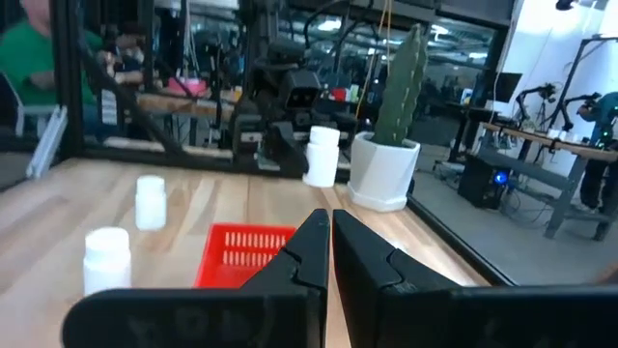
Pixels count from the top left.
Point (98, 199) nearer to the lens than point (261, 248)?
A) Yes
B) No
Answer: B)
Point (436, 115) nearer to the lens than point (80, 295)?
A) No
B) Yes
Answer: A)
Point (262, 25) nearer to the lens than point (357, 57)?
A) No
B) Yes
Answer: B)
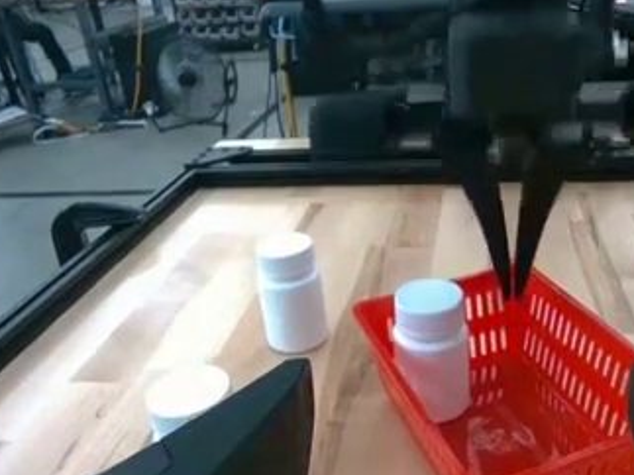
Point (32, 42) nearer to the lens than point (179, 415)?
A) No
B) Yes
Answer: A)
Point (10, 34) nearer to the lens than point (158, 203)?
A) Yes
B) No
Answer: B)
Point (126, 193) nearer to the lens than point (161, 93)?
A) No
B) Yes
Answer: B)
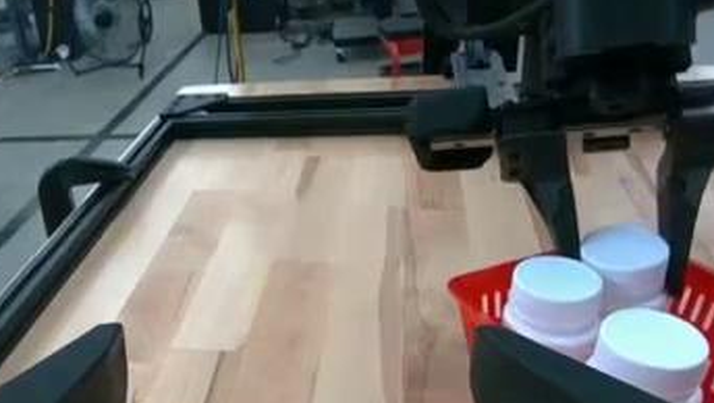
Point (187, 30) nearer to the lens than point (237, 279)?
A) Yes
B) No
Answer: B)
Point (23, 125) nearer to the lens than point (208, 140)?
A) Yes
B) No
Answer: B)
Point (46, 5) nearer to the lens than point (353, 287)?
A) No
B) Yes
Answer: A)
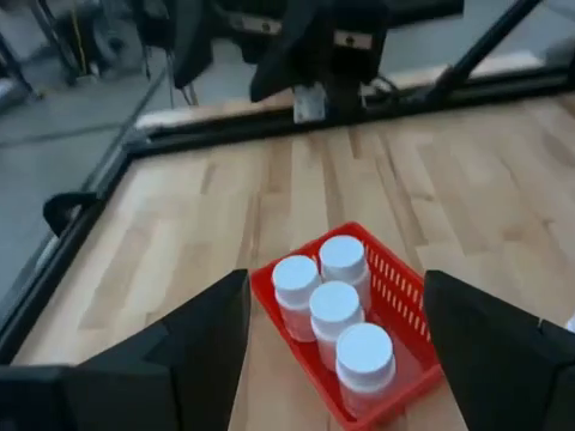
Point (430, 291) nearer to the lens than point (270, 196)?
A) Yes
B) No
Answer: A)
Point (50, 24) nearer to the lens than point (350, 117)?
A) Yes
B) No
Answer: B)
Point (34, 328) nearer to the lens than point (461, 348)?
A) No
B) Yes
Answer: A)
